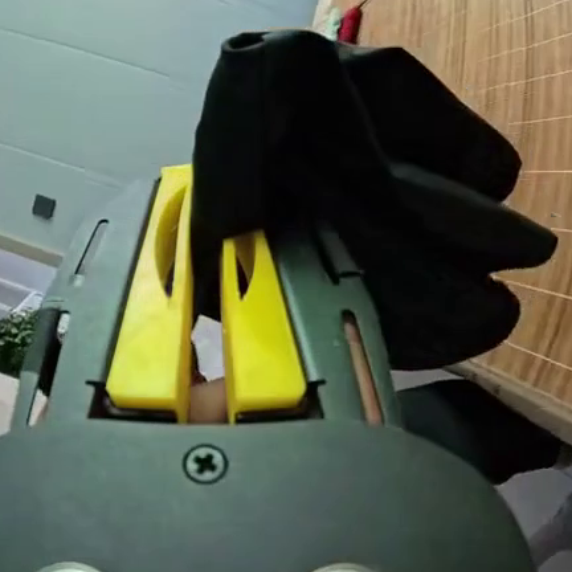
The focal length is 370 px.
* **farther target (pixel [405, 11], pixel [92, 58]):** pixel [92, 58]
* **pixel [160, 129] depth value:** 4.9 ft
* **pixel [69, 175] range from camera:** 4.6 ft
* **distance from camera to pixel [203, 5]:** 4.5 ft
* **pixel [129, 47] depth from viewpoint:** 4.3 ft
